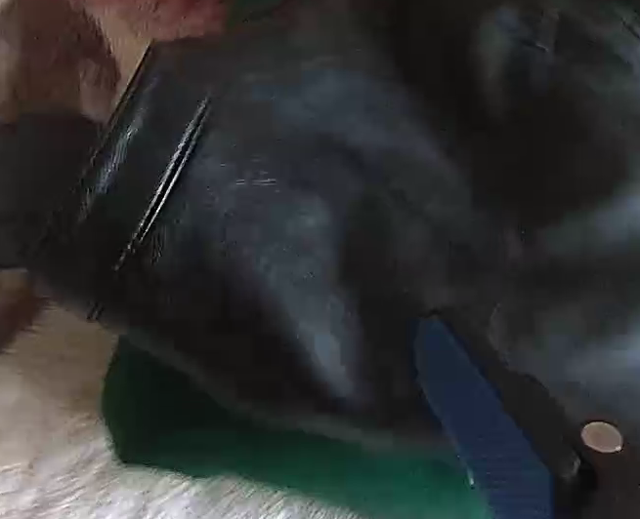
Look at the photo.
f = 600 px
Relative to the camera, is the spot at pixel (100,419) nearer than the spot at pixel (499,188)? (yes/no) no
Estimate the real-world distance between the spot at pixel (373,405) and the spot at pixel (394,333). 20 millimetres
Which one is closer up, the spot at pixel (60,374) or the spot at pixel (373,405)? the spot at pixel (373,405)
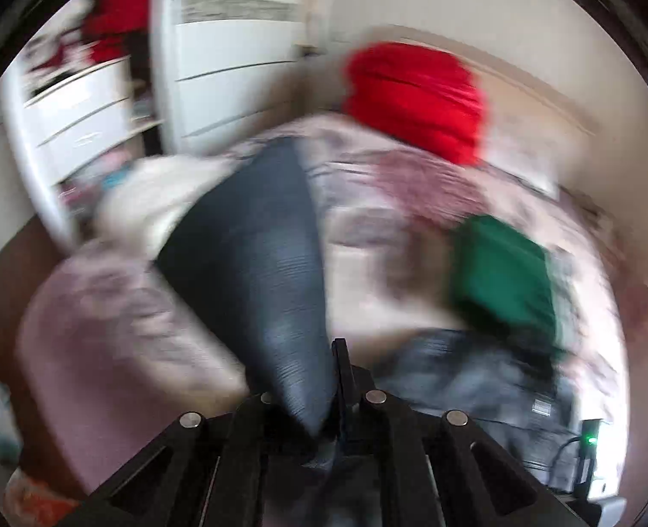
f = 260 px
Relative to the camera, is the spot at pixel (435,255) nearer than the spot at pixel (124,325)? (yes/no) no
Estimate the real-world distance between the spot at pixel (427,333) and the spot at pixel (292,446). 351 millimetres
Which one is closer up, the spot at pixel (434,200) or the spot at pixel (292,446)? the spot at pixel (292,446)
